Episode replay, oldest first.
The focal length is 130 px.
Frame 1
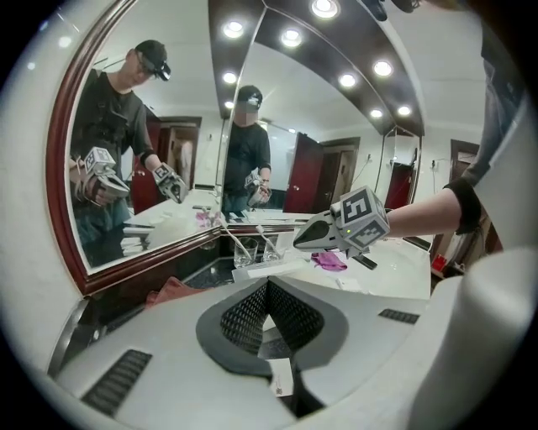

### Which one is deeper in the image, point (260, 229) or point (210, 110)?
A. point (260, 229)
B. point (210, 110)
B.

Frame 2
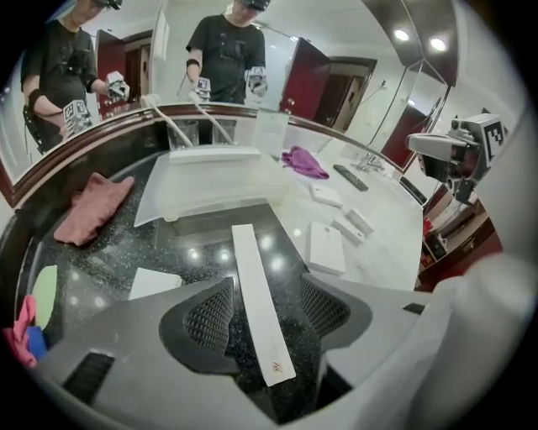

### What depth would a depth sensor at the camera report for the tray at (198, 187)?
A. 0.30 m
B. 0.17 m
B.

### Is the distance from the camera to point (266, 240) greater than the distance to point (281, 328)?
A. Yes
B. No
A.

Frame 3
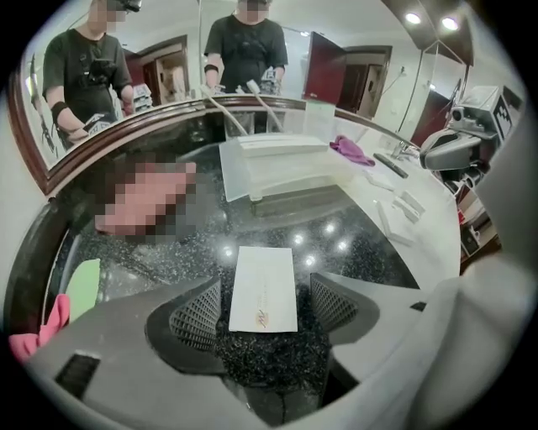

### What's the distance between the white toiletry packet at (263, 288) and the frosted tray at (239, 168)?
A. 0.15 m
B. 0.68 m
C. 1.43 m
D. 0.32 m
A.

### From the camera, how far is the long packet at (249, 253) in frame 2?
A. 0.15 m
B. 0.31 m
A.

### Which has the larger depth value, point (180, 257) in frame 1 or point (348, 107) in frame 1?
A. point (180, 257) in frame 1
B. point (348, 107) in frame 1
B.

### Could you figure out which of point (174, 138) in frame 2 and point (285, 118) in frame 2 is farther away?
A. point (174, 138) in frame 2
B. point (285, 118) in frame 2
B.

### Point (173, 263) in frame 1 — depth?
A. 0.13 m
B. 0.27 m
B.

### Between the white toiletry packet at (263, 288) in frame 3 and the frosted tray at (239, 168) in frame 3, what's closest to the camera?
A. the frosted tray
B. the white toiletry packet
B.

